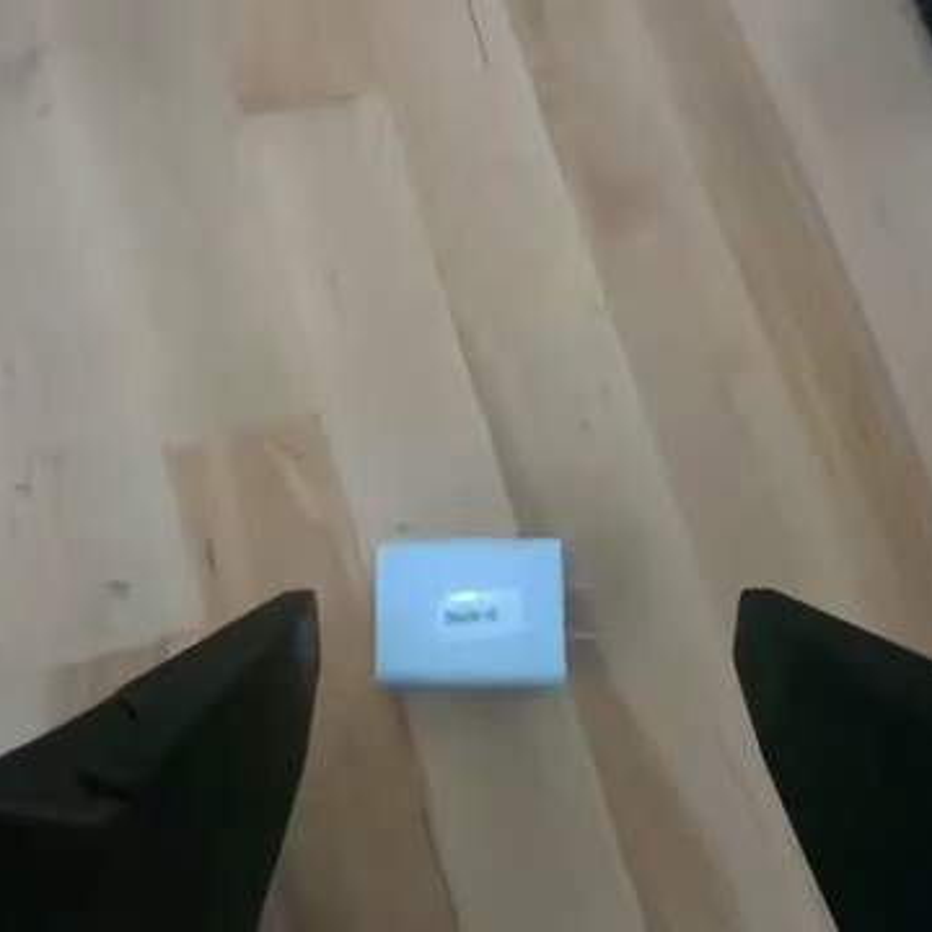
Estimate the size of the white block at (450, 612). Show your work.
Physical size ≈ 4.5 cm
Edge pixels: (376, 612), (563, 612)
Size in pixels = 563 - 376 = 187 px
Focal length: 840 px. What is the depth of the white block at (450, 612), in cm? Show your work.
Depth = focal length · physical size / size in pixels = 840 · 4.5 / 187 = 20.2 cm
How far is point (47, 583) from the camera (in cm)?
21.4
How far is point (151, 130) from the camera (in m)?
0.240
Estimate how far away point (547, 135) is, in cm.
25.3
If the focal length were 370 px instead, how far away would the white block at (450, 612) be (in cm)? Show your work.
Depth = focal length · physical size / size in pixels = 370 · 4.5 / 187 = 8.9 cm
